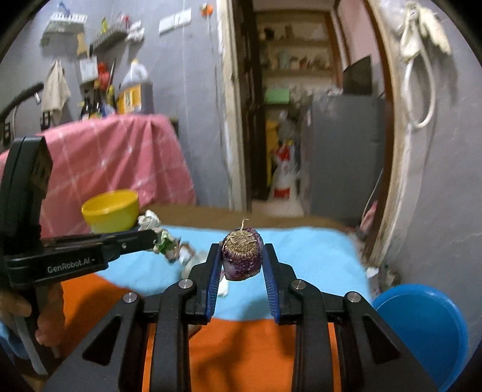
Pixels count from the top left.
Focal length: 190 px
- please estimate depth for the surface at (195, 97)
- Approx. 65.1cm.
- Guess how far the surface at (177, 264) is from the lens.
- Approx. 25.0cm.
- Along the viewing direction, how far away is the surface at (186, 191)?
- Approx. 70.5cm.
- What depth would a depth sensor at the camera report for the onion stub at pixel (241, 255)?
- Approx. 11.3cm.
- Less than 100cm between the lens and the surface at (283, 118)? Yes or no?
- No.
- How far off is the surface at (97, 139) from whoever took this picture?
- Approx. 34.6cm.
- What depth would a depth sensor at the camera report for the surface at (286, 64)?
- Approx. 151.0cm.
